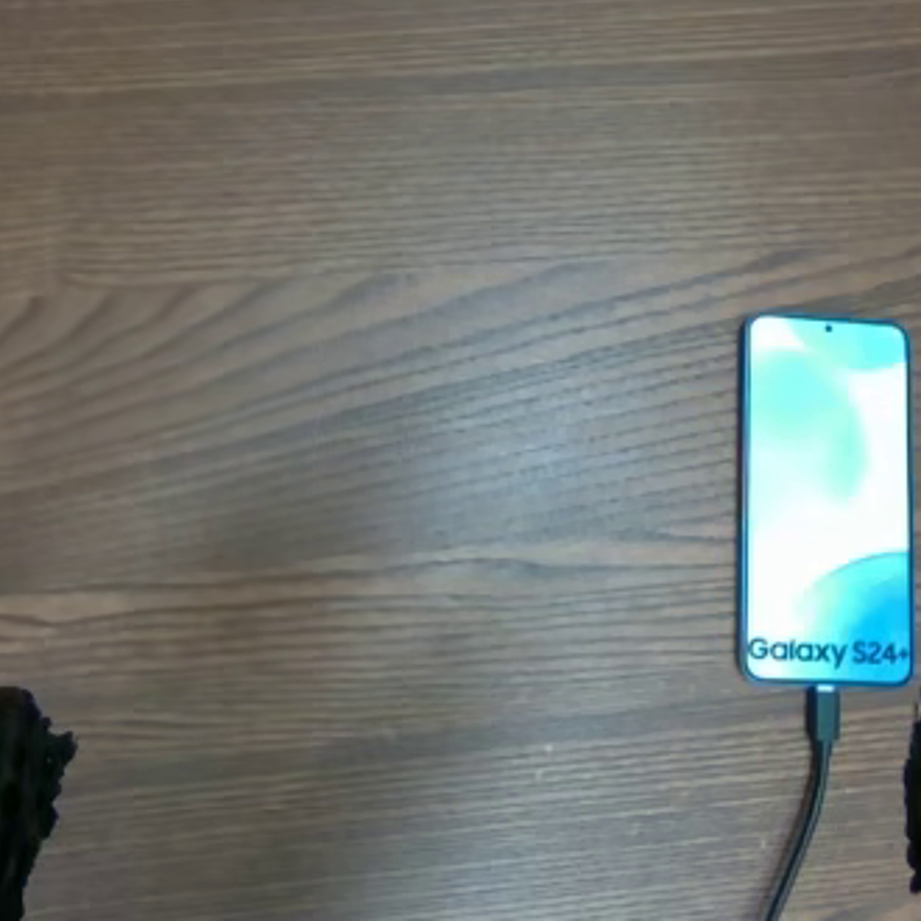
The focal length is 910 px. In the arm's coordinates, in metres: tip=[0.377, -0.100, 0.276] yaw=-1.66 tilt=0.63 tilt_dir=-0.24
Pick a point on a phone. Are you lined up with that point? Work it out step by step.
Phone: at (821, 364)
Going straight down, the gripper lands at: (411, 611)
Offset right in the picture ~ 0.176 m
Offset up in the picture ~ 0.108 m
Picture right, in the arm's axes = (cos(yaw), sin(yaw)) = (cos(-1.66), sin(-1.66)) = (-0.089, -0.996)
Picture up, in the arm's axes = (-sin(yaw), cos(yaw)) = (0.996, -0.089)
Move = offset right * picture right + offset up * picture up = 0.176 * (-0.089, -0.996) + 0.108 * (0.996, -0.089) = (0.092, -0.185) m
New position = tip + move = (0.377, -0.100) + (0.092, -0.185) = (0.469, -0.285) m
Distance to move = sqrt(0.092**2 + (-0.185)**2) = 0.207 m
Lined up (within 0.02 m)? 0.207 >= 0.02, so no
